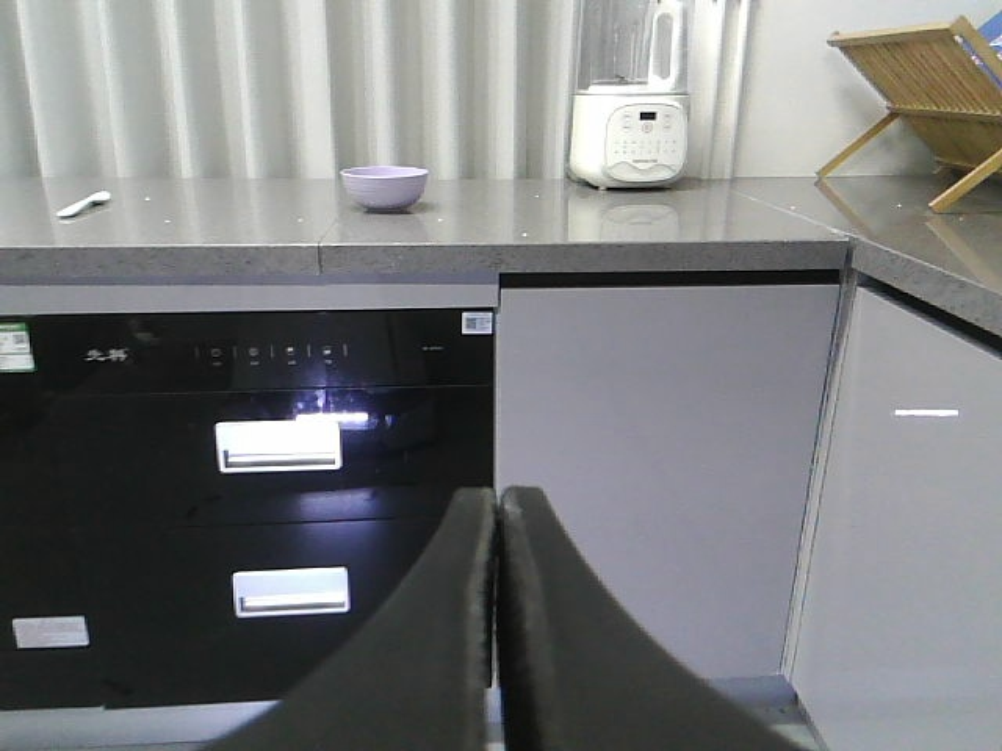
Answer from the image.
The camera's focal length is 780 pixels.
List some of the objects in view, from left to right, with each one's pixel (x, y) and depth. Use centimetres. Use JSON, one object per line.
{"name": "lavender bowl", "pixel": [379, 188], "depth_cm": 114.3}
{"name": "white blender", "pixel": [630, 118], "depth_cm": 135.4}
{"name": "wooden dish rack", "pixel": [943, 80], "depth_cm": 122.6}

